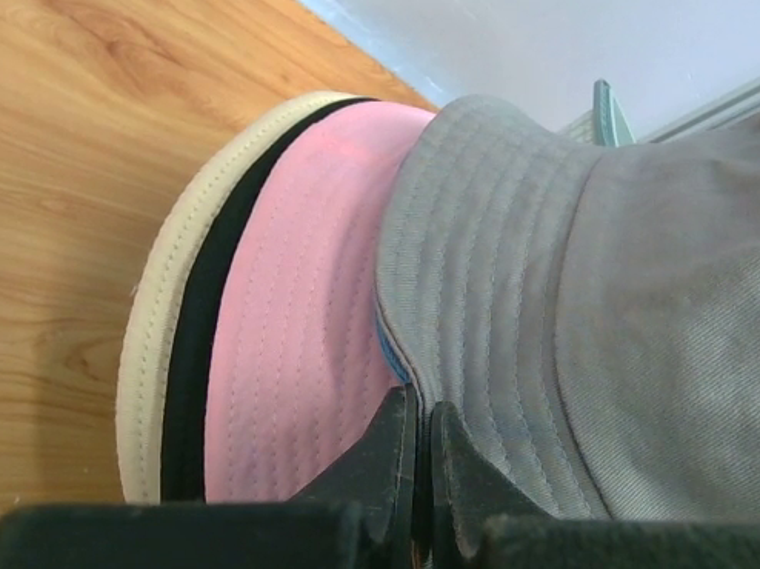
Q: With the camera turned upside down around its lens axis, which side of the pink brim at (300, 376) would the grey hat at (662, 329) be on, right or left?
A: left
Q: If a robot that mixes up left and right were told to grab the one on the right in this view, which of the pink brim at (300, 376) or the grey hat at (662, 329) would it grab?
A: the pink brim
